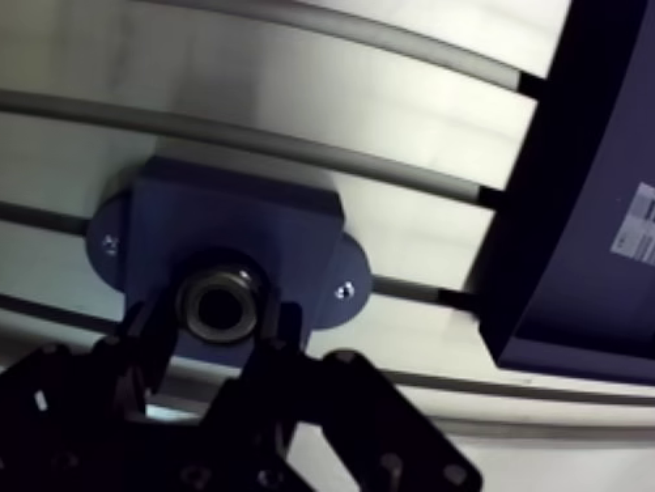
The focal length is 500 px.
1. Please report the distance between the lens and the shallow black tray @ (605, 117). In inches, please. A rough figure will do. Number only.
6
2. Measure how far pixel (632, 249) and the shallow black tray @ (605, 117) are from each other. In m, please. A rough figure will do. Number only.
0.09
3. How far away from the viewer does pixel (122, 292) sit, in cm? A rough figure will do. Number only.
21
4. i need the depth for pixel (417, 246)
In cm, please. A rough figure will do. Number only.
21
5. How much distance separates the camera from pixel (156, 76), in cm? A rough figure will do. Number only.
17
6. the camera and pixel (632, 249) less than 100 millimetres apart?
no
